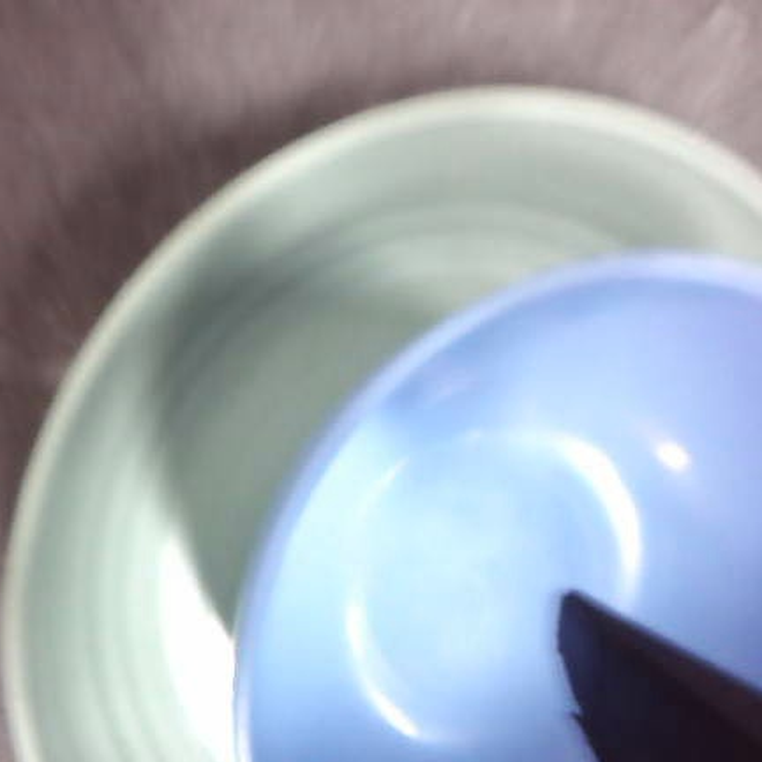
Considering only down and up in the image, which one backs the gripper off from the plate seen at (147,441)?
1) up 2) down
Answer: 2
Compared with the bowl seen at (519,530), which side is the plate seen at (147,441) on in the image, left or right?
1) left 2) right
Answer: 1
